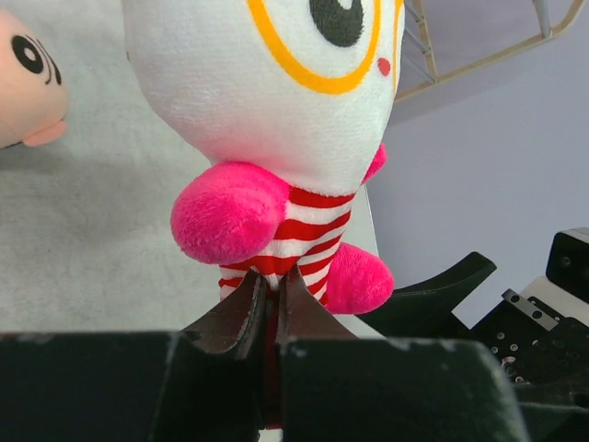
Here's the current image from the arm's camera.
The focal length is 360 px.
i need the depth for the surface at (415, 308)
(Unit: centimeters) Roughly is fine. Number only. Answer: 27
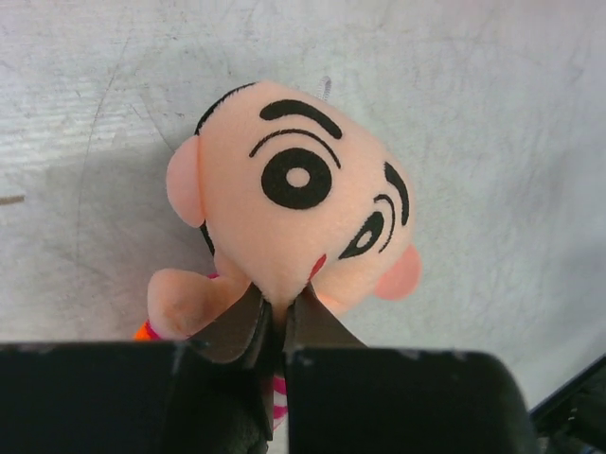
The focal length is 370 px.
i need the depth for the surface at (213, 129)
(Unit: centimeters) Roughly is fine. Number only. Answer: 12
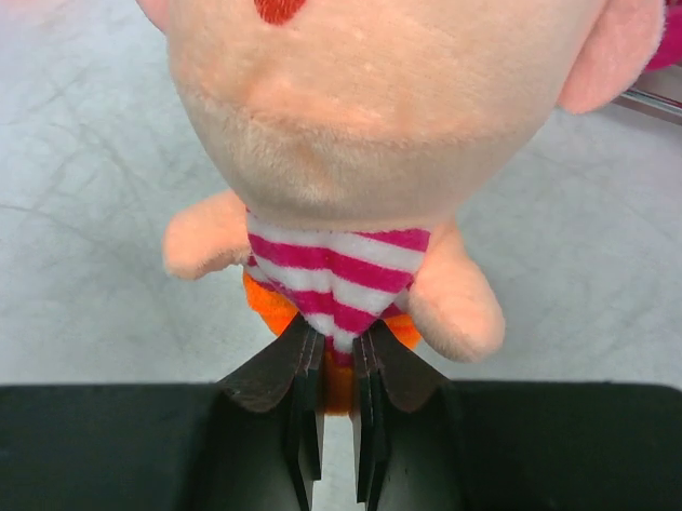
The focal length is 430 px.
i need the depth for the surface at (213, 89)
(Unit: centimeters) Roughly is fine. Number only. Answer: 8
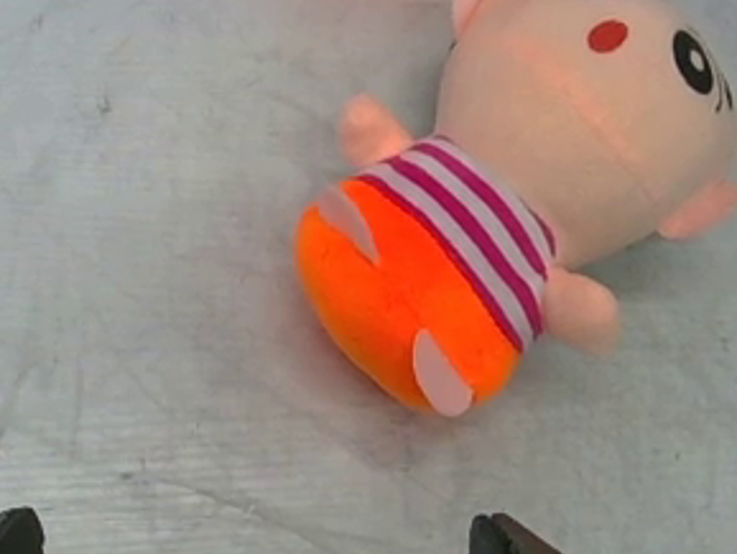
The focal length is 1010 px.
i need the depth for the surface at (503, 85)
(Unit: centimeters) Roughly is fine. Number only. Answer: 34
